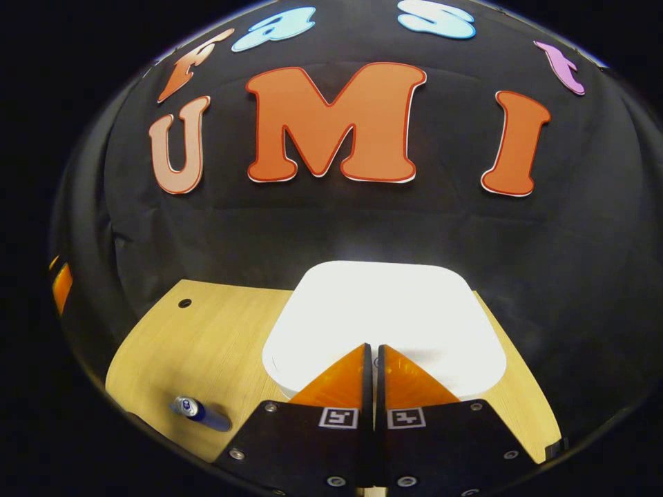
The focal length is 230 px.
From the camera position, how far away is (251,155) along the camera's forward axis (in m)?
0.46

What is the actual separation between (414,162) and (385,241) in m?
0.23

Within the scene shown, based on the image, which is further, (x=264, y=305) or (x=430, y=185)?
(x=264, y=305)

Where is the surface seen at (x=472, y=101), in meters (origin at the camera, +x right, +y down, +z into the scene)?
(0.272, -0.361, 0.294)

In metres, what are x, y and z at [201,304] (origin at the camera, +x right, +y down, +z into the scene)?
(-0.450, 0.205, 0.634)

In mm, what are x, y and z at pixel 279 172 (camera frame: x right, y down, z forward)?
(-124, -193, 470)

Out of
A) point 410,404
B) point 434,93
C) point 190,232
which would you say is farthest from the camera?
point 190,232

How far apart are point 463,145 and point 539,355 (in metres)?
0.83

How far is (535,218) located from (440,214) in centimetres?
27.4

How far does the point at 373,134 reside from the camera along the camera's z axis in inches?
15.25

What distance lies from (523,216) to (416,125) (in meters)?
0.37

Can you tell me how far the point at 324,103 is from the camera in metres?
0.36

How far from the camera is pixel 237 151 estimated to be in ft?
1.50

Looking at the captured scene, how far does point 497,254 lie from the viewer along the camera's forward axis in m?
0.47

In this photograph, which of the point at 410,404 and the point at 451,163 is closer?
the point at 410,404

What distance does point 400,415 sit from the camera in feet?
0.19

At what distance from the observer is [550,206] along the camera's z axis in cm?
34.9

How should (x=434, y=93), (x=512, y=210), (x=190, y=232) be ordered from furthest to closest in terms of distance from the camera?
(x=190, y=232), (x=512, y=210), (x=434, y=93)

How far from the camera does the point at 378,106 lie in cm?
35.1

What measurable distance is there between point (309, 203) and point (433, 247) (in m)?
0.33

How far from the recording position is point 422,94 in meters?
0.32

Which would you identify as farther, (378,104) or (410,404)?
(378,104)

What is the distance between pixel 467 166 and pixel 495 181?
0.261ft
